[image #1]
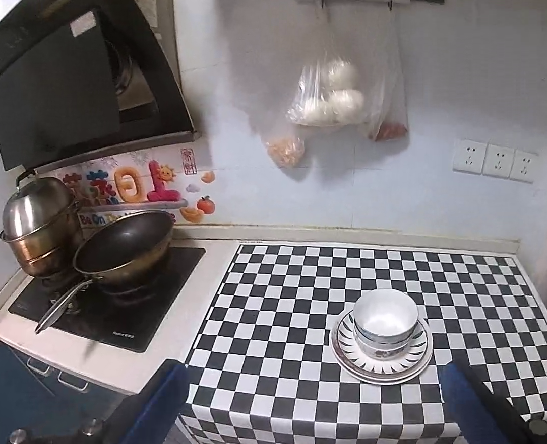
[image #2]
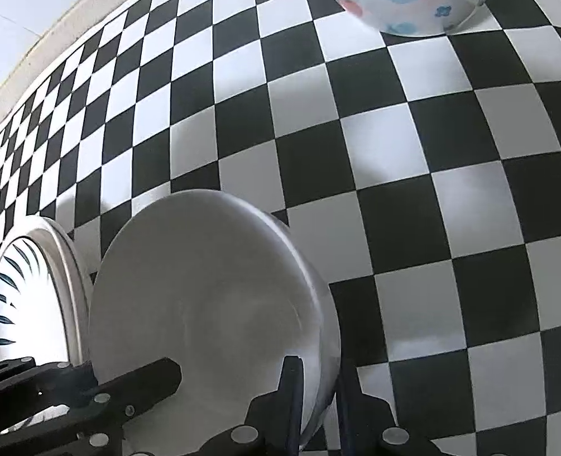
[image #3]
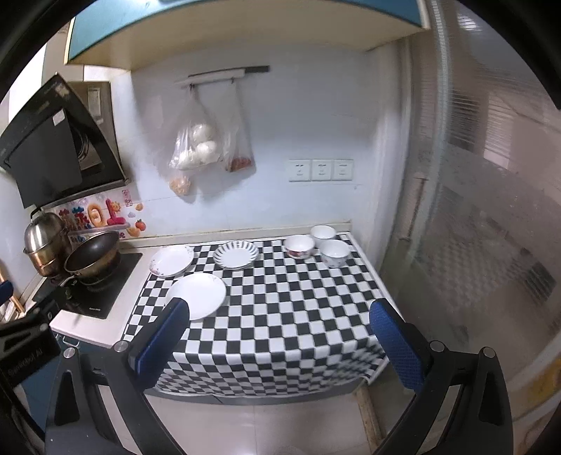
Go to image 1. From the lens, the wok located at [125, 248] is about 87.3 centimeters away.
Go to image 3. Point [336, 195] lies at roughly 90.3 centimeters from the camera.
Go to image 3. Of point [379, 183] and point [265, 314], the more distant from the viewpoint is point [379, 183].
